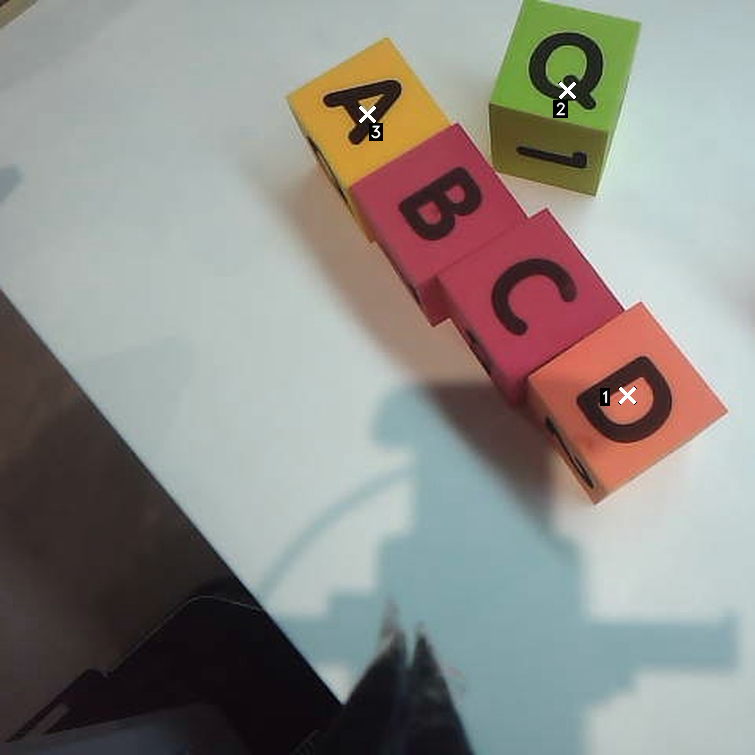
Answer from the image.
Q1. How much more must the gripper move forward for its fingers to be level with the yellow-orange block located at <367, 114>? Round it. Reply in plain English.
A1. Approx. 0.23 m.

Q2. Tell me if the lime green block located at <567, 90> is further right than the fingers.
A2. yes

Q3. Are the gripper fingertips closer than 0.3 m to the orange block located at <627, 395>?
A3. yes

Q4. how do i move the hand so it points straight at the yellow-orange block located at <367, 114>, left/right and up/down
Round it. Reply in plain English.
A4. Move the gripper 0.04 m to the left and 0.02 m up.

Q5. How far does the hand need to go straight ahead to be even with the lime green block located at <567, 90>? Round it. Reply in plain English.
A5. About 0.24 m.

